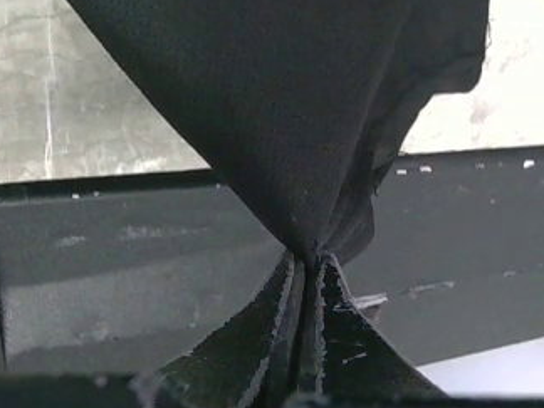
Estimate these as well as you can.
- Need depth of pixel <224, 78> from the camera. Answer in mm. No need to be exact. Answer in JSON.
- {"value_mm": 187}
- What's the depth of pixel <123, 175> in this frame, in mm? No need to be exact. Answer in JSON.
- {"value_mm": 224}
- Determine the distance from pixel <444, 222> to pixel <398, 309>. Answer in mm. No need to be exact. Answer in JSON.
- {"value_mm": 48}
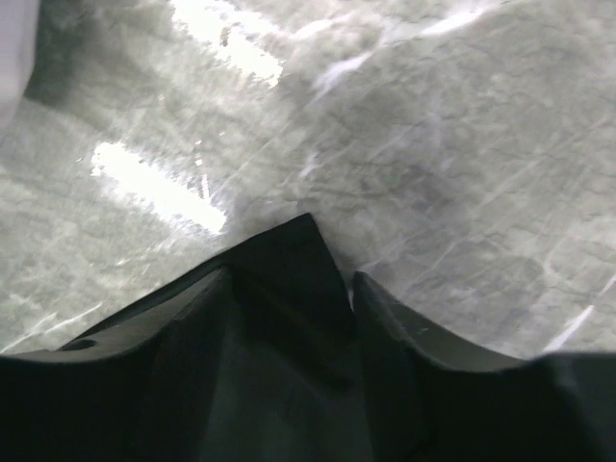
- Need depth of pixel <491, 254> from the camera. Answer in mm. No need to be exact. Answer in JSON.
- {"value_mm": 147}
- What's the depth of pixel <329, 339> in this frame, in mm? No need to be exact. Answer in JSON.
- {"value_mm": 157}
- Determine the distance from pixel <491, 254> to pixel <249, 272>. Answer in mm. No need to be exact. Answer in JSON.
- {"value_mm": 96}
